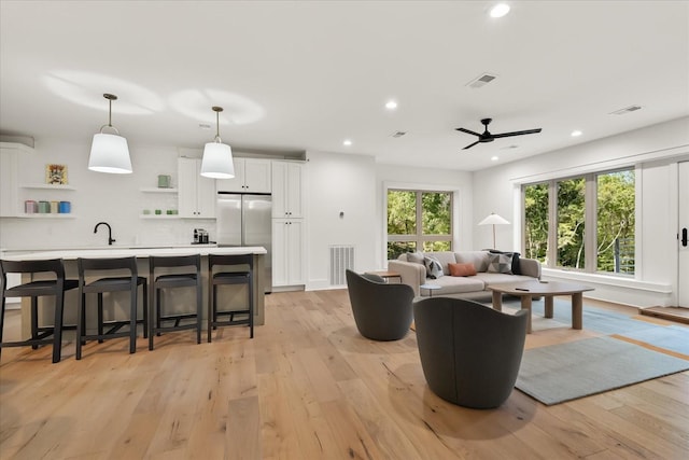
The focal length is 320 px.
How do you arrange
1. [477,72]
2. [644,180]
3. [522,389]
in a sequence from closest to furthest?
[522,389] < [477,72] < [644,180]

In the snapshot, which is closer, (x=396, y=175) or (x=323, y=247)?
(x=323, y=247)

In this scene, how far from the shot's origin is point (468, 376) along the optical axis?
2043 mm

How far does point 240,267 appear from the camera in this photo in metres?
3.88

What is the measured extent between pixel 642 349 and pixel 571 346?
62cm

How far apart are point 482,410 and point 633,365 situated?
1672mm

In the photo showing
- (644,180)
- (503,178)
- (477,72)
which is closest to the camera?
(477,72)

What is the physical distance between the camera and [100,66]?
292cm

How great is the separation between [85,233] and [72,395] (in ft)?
13.1

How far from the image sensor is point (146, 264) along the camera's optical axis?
3.59 meters

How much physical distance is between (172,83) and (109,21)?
3.20ft

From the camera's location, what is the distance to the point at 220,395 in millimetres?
2279

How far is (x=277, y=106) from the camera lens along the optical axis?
3.93 meters

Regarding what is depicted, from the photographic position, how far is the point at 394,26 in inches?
93.8

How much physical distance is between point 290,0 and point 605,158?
18.3ft

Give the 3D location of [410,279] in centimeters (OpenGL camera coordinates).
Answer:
(95, -71, -465)

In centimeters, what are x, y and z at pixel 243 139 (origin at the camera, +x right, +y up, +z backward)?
(-167, 150, -535)

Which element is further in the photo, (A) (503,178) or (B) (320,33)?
(A) (503,178)

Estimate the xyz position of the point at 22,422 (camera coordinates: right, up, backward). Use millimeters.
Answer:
(-1951, -1166, -1954)

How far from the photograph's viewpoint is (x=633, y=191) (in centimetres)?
511

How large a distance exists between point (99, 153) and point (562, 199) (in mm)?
7354

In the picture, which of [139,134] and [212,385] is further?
[139,134]

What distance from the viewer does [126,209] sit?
5480 millimetres
